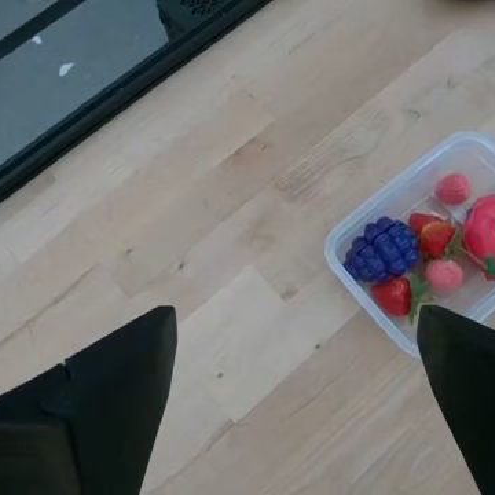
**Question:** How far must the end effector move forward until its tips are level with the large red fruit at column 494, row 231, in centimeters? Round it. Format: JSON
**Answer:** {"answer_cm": 23}

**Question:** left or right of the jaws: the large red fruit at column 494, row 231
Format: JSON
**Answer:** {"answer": "right"}

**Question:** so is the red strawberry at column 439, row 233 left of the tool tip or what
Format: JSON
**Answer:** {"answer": false}

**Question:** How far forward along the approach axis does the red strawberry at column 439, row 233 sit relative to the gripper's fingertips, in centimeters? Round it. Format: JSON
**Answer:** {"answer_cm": 24}

